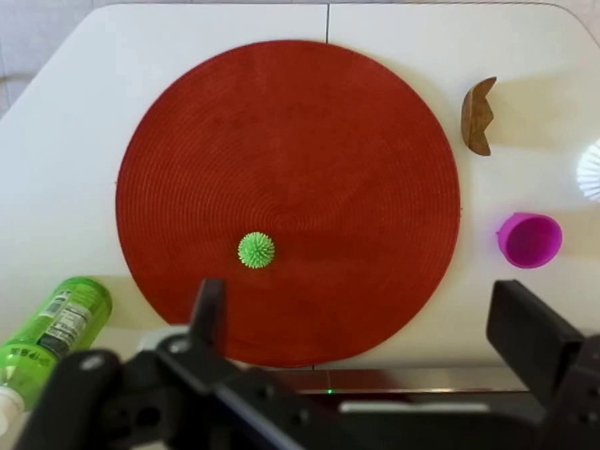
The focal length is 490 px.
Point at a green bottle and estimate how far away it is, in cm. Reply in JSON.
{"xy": [51, 328], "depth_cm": 46.4}
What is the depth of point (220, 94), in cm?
49.9
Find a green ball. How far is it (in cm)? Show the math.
Pixel: (256, 251)
Opposite edges: (237, 250), (274, 250)
Size in the image = 274 - 237 = 37 px
Real size ≈ 3.9 cm
Distance from the camera = focal length · real size / size in the image = 490 · 3.9 / 37 = 51.6 cm
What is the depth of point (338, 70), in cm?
48.8
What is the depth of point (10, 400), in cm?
39.8
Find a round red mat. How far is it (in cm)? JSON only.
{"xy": [293, 134], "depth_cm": 50.9}
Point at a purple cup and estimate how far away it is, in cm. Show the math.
Pixel: (531, 240)
Opposite edges: (529, 213), (529, 268)
Size in the image = 268 - 213 = 55 px
Real size ≈ 5.8 cm
Distance from the camera = focal length · real size / size in the image = 490 · 5.8 / 55 = 51.7 cm
